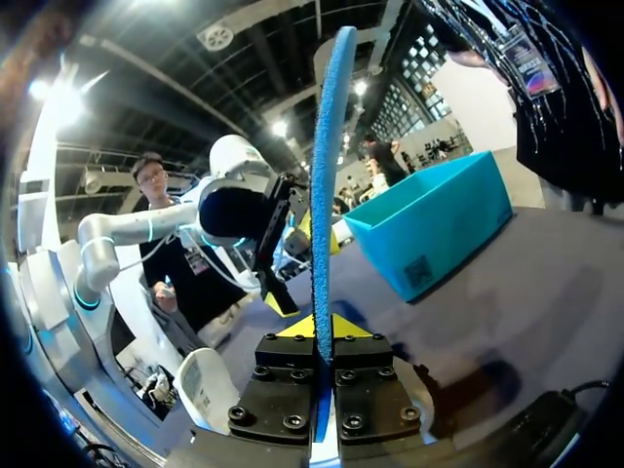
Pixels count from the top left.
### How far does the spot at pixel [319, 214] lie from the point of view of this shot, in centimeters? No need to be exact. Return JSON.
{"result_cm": 7}

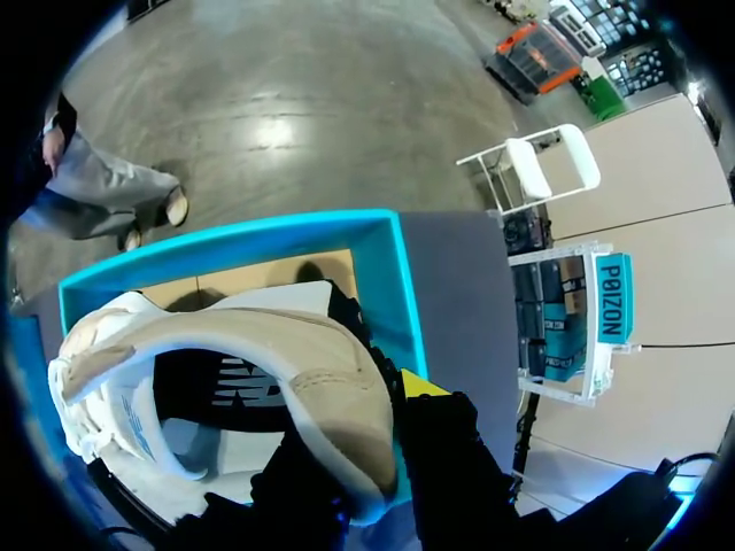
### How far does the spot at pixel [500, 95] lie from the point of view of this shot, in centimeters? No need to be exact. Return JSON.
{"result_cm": 187}

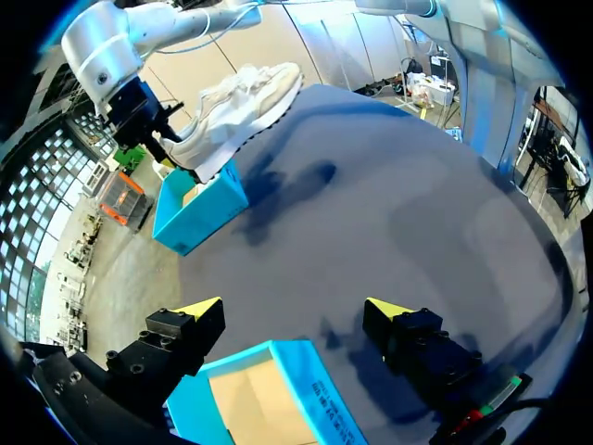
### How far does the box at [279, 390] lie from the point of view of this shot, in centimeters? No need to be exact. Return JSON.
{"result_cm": 28}

